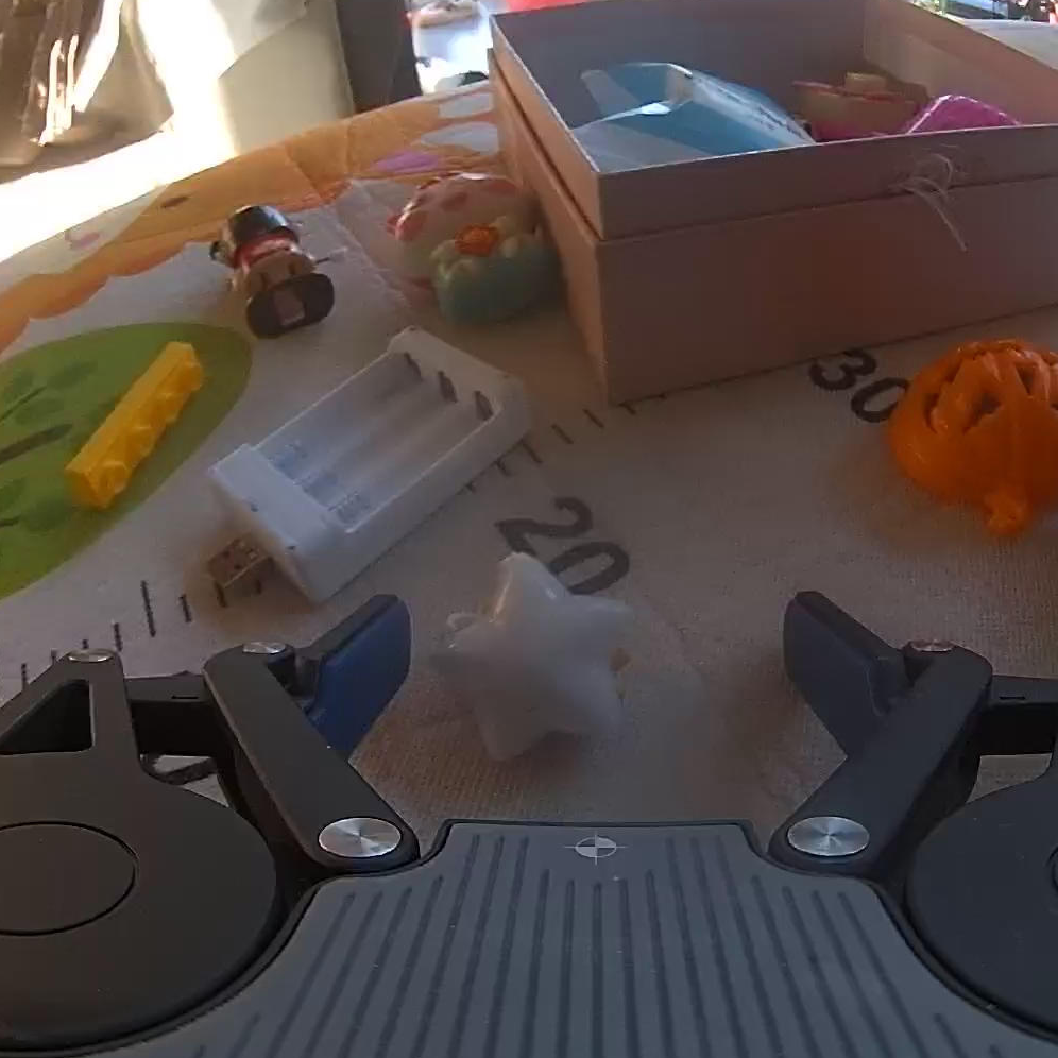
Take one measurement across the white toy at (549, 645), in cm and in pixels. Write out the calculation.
True size: about 3.6 cm
Edges: (446, 674), (630, 623)
Size in the image = sqrt((630 - 446)^2 + (674 - 623)^2) = 191 px
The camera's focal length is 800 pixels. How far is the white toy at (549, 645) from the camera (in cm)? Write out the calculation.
Distance from the camera = focal length * true size / size in the image = 800 * 3.6 / 191 = 15.1 cm
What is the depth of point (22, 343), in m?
0.275
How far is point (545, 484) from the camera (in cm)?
20.2
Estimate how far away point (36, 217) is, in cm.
66.9
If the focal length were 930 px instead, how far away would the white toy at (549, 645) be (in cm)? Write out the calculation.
Distance from the camera = focal length * true size / size in the image = 930 * 3.6 / 191 = 17.5 cm
